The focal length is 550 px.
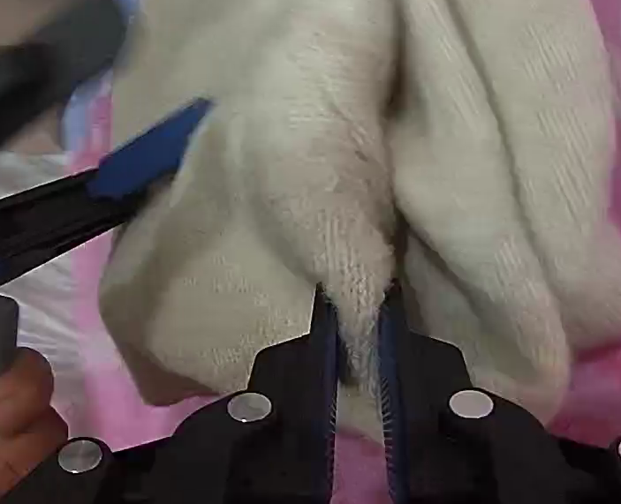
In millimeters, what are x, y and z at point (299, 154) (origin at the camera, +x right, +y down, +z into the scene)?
(-3, -22, 123)

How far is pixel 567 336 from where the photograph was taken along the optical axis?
12.3 centimetres

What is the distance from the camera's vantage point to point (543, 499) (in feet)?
0.216

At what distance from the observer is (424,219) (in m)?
0.124

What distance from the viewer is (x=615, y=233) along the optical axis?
0.369ft

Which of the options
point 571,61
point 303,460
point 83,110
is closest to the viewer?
point 303,460

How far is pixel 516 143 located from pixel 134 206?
0.475 feet

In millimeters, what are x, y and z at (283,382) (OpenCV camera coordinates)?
(-5, 24, 99)

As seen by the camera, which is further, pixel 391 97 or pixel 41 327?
pixel 41 327

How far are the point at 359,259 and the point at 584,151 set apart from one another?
5.7cm

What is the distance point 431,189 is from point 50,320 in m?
0.809

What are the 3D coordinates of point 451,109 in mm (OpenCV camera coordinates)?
(34, -33, 123)

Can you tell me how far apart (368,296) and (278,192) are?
32mm

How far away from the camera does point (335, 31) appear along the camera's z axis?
12.4 centimetres

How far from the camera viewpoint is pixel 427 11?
0.125m

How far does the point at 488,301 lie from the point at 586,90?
0.177 feet

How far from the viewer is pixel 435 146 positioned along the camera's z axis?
0.125 m

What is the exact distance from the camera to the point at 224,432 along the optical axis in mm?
83

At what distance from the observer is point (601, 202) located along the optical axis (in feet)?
0.362

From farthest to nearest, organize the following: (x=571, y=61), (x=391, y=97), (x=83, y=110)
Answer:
1. (x=83, y=110)
2. (x=391, y=97)
3. (x=571, y=61)

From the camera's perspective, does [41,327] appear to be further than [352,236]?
Yes

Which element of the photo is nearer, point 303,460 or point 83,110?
point 303,460

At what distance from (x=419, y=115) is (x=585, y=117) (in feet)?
0.135
